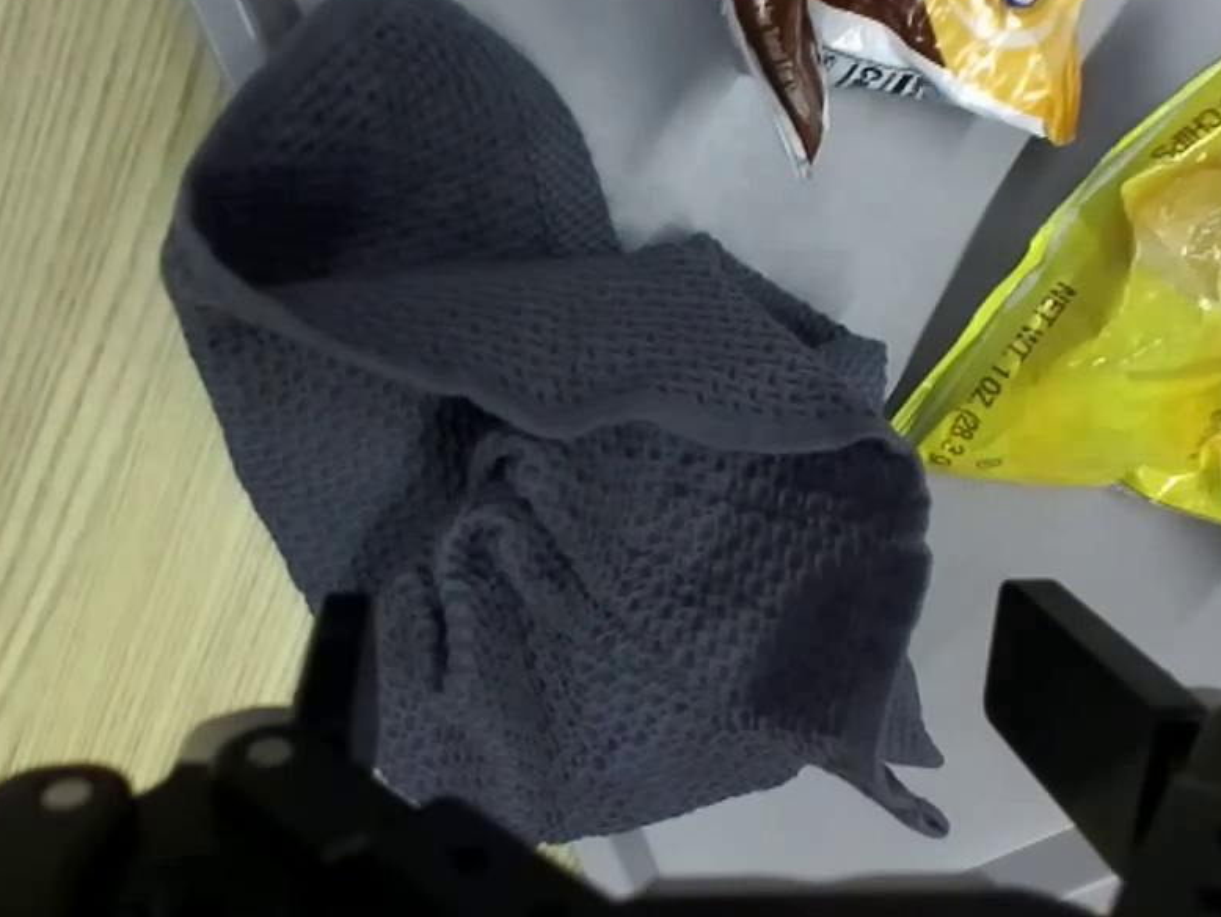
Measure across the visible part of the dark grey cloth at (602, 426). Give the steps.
Real span ~ 14.7 cm
Edges: (292, 575), (826, 319)
Span in pixels = sqrt((826 - 292)**2 + (575 - 319)**2) = 592 px
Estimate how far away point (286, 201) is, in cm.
24.2
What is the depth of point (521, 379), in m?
0.22
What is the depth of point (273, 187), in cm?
23.9
